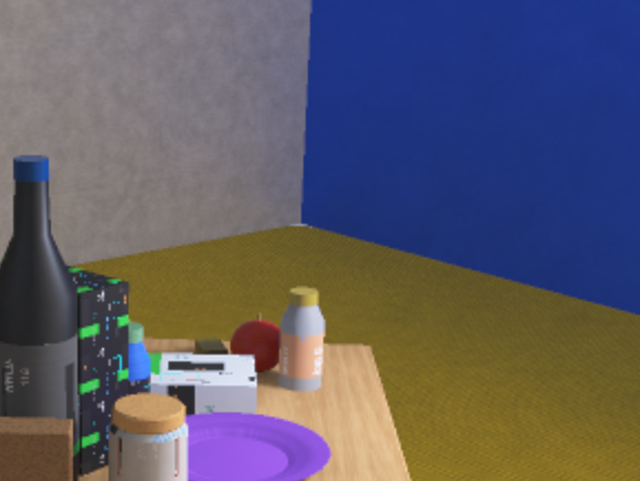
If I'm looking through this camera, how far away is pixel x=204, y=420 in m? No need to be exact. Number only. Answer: 1.29
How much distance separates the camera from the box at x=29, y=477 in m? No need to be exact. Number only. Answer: 1.04
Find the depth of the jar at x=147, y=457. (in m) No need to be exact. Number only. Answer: 1.07
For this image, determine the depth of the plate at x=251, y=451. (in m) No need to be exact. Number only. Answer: 1.24
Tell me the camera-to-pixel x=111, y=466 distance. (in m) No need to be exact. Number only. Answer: 1.09
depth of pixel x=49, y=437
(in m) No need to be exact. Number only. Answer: 1.03
